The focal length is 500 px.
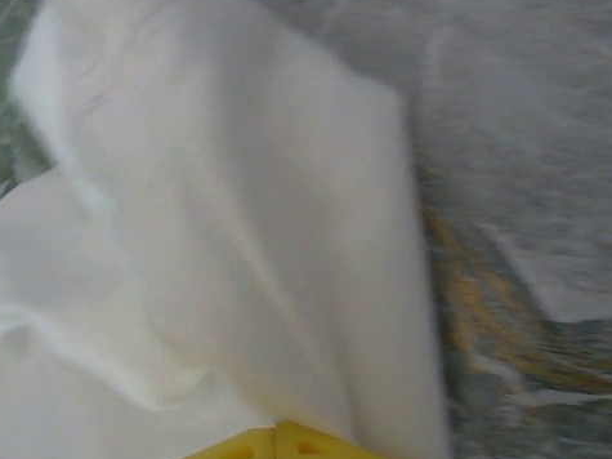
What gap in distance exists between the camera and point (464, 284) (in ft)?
0.304

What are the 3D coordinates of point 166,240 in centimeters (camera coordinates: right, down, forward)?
(-3.4, 0.3, 12.1)

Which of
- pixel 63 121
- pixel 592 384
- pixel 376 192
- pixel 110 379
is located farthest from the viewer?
pixel 63 121

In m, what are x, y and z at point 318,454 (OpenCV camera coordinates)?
(0.002, 0.036, 0.078)

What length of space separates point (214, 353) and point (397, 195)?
0.166 ft

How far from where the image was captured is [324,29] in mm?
122

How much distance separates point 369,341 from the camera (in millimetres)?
95

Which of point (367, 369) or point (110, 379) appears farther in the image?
point (110, 379)

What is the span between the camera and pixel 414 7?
0.112 metres

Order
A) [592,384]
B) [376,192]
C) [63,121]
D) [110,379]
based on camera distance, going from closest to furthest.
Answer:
1. [592,384]
2. [376,192]
3. [110,379]
4. [63,121]

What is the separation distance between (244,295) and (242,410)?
0.080 ft

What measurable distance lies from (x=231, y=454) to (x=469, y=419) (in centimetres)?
4.1

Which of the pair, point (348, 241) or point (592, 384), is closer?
point (592, 384)

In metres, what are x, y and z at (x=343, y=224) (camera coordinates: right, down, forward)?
(0.007, -0.001, 0.103)

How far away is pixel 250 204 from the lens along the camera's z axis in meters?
0.113

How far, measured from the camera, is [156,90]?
0.133 m

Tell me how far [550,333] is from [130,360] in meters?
0.092

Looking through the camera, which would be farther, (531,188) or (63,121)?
(63,121)

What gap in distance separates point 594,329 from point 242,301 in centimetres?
6.4

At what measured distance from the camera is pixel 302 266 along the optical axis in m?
0.105

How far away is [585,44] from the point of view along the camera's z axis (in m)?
0.094

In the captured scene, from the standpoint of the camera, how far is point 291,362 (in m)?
0.100
